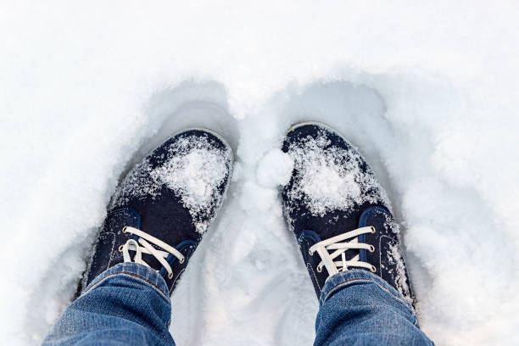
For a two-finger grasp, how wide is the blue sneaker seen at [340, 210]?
3.8 in.

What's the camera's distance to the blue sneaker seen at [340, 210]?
20.2 in.

